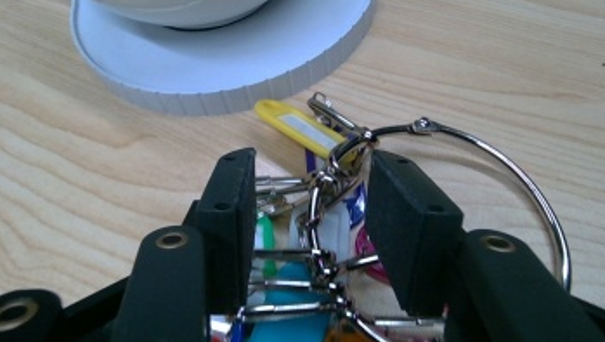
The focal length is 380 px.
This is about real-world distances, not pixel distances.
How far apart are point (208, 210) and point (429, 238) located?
0.04 metres

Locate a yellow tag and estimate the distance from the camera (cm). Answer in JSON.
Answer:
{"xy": [297, 131], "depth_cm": 14.9}

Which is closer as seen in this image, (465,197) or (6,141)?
(465,197)

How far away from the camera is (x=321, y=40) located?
172 mm

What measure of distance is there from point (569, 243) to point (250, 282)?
11.1cm

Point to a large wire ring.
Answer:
(522, 186)

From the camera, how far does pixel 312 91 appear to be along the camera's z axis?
0.580 ft

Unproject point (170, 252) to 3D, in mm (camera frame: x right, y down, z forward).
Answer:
(-23, 15, 66)

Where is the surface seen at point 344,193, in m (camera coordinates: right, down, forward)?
(0.014, 0.008, 0.131)

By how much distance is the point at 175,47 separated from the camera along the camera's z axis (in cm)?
18.0

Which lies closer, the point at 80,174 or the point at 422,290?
the point at 422,290

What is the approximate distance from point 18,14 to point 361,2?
21.3 cm

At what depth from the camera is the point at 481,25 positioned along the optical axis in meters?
0.19

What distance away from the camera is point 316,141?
0.14m

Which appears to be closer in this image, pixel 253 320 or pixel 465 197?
pixel 253 320

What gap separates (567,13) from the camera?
0.623 feet

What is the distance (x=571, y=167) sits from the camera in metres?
0.15

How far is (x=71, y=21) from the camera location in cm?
19.3

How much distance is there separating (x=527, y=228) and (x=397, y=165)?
7.5 cm
